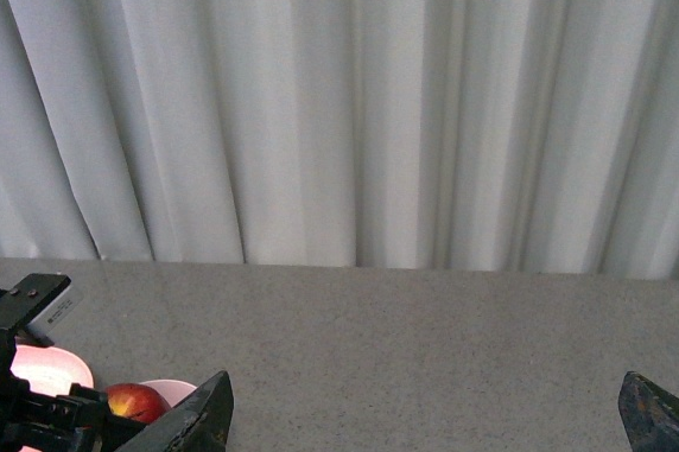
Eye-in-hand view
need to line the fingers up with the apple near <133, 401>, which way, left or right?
left

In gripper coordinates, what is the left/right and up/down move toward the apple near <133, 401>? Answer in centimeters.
left by 20.0 cm and down by 19.9 cm

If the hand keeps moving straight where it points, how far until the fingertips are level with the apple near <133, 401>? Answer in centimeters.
19.3 cm

